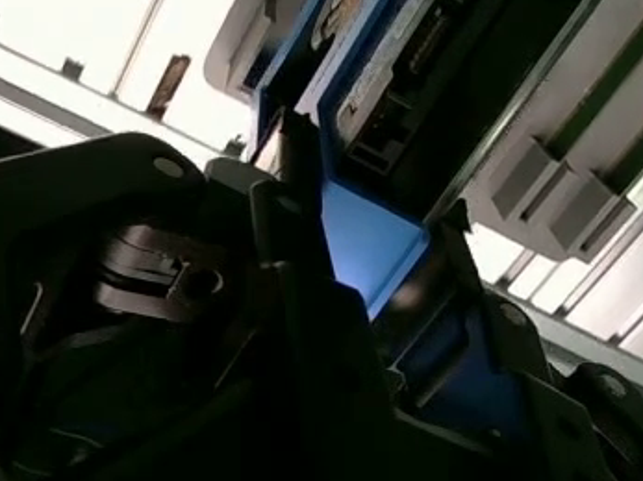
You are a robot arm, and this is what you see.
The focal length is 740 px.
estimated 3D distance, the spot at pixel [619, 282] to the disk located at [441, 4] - 305 mm.
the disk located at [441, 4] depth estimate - 128 mm.
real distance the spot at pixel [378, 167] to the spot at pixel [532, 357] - 44 mm.
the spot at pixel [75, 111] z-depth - 327 mm.
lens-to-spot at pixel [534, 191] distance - 329 mm.
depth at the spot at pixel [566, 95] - 330 mm.
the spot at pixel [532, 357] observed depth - 114 mm.
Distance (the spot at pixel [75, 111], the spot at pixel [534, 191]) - 209 mm.
